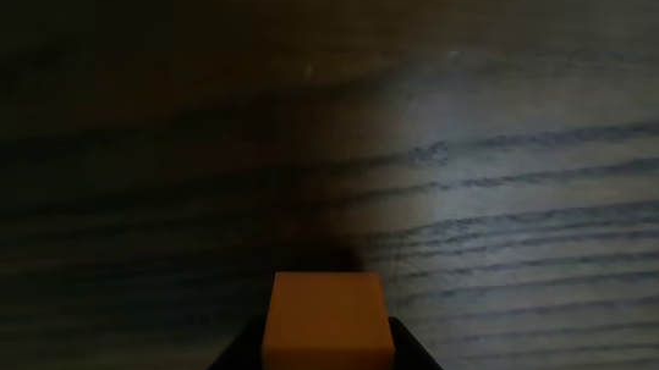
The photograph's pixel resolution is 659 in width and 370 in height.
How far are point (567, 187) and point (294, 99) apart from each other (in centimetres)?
7.3

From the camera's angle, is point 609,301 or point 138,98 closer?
point 138,98

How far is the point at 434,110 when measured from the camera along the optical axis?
0.094 meters

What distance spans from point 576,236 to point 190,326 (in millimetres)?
108

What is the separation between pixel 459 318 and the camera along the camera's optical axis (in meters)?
0.112

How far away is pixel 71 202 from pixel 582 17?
126 millimetres

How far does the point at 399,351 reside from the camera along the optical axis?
0.077m

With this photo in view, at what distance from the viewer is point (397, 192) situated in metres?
0.099

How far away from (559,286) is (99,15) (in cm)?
13.3

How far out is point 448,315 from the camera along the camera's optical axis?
11.2cm

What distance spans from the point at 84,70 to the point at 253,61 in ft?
0.121

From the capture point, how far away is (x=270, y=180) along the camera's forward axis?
0.096 meters

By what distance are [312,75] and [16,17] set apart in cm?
6.3

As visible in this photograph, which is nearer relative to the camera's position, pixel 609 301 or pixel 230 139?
pixel 230 139

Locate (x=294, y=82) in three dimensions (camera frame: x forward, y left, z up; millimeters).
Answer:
(90, 8, 23)

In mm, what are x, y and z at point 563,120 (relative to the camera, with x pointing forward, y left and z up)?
(97, -57, 16)

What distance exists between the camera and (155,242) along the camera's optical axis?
0.099 meters

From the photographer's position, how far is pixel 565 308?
0.114 meters

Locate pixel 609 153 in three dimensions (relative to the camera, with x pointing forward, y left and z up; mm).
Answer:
(100, -70, 8)

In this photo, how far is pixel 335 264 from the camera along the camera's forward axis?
0.342 ft
